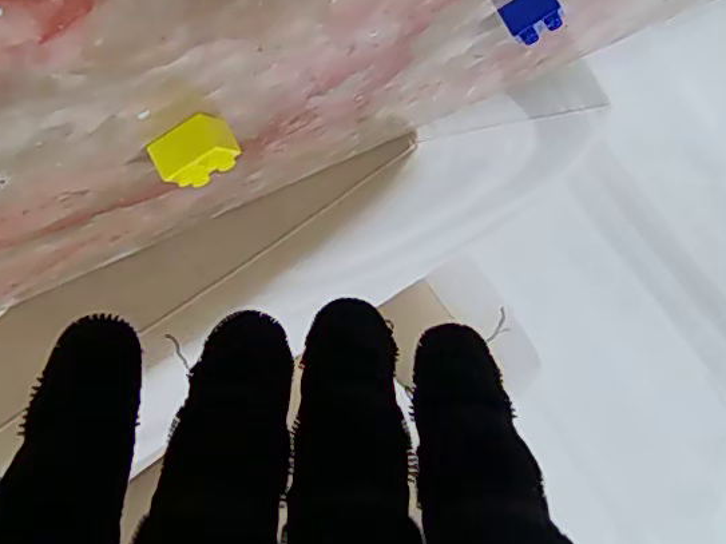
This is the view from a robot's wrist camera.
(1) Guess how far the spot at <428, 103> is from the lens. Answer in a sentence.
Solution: The range from the camera to the spot at <428, 103> is 557 mm.
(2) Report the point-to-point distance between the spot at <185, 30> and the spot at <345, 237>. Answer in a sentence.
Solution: The distance of the spot at <185, 30> from the spot at <345, 237> is about 366 mm.
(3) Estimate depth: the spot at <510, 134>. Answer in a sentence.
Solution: Seen from the camera, the spot at <510, 134> lies at a depth of 701 mm.
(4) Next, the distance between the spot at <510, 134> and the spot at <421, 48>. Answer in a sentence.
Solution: The actual distance between the spot at <510, 134> and the spot at <421, 48> is close to 315 mm.
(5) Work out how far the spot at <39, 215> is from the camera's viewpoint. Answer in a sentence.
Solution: The estimated depth of the spot at <39, 215> from the camera is 348 mm.
